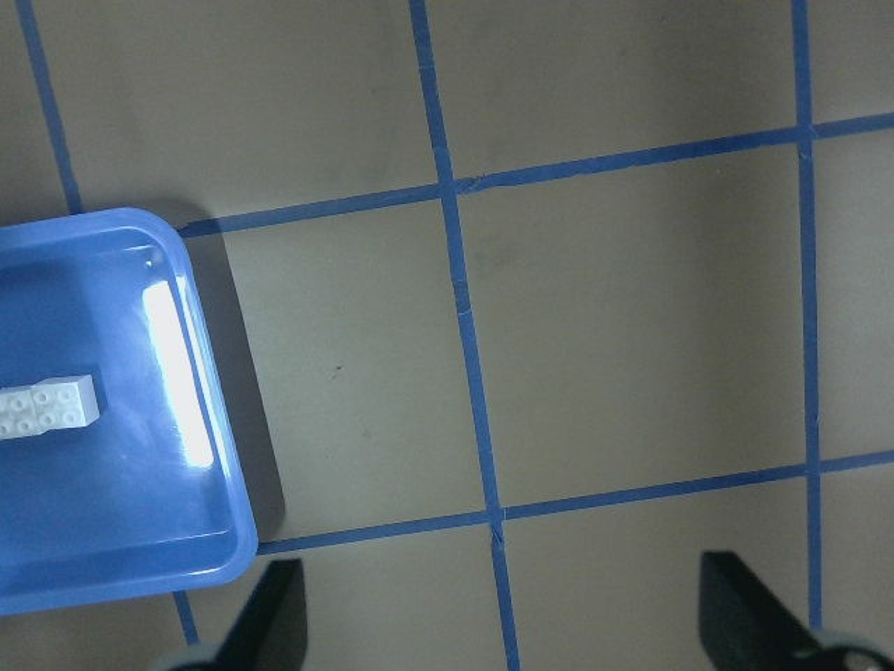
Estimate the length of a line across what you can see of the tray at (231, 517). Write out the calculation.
Actual span ≈ 27.0 cm
Edge pixels: (77, 215), (132, 597)
Span in pixels = √((132 − 77)² + (597 − 215)²) = 386 px
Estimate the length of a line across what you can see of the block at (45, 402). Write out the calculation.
Actual span ≈ 3.4 cm
Edge pixels: (41, 382), (51, 431)
Span in pixels = √((51 − 41)² + (431 − 382)²) = 50 px
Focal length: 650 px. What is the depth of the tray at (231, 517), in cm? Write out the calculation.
Depth = focal length × actual span / span in pixels = 650 × 27.0 / 386 = 45.5 cm
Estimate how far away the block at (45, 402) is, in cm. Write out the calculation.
Depth = focal length × actual span / span in pixels = 650 × 3.4 / 50 = 44.2 cm
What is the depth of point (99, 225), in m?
0.41
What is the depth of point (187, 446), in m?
0.47
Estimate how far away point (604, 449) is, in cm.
47.7
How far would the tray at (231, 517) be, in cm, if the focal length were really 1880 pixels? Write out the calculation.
Depth = focal length × actual span / span in pixels = 1880 × 27.0 / 386 = 131.5 cm
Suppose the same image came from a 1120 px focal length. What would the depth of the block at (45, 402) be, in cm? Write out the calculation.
Depth = focal length × actual span / span in pixels = 1120 × 3.4 / 50 = 76.2 cm
